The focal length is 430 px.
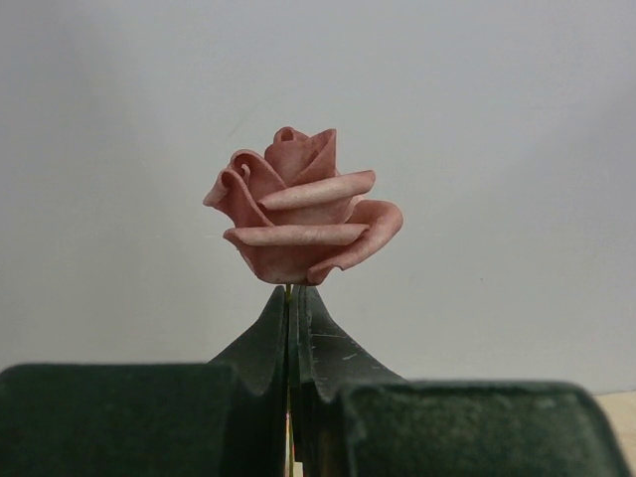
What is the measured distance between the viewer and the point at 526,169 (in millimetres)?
412

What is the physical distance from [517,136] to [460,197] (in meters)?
0.073

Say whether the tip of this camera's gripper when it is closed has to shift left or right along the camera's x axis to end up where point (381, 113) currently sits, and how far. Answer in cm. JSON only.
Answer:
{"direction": "right", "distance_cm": 5.8}

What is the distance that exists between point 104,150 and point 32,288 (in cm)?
12.4

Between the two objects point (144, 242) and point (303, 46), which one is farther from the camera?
point (144, 242)

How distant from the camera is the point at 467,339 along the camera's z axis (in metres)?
0.484

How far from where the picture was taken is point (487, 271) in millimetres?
452

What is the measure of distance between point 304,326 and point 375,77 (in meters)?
0.276

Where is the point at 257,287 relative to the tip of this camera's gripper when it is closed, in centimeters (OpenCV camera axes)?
(-4.6, 2.4, 22.9)

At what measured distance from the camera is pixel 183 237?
13.31 inches

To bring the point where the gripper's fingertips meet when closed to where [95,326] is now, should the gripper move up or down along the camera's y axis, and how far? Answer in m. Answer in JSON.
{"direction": "down", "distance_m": 0.054}

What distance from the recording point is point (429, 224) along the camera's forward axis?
0.406m

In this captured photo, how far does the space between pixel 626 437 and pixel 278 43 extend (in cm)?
60.0

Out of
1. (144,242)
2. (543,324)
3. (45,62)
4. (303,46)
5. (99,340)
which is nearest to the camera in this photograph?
(45,62)

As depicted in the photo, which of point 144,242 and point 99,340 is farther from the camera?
point 99,340

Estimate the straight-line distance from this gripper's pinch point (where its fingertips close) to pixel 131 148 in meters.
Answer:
0.213

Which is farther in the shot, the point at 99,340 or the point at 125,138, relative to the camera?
the point at 99,340

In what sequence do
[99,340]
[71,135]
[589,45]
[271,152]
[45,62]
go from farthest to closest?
[589,45] → [99,340] → [71,135] → [45,62] → [271,152]

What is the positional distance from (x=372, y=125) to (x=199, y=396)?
0.337 meters

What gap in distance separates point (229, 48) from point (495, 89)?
225mm

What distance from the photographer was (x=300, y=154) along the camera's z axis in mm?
115

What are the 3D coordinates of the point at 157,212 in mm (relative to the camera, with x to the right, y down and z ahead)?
(-123, -20, 323)

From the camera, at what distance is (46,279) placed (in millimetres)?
318

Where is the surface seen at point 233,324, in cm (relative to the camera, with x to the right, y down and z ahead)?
(-7.7, 7.8, 38.5)

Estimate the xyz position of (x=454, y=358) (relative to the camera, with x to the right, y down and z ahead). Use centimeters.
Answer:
(15.3, 13.5, 49.0)

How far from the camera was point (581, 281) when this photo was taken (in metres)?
0.502

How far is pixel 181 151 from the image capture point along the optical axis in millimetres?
311
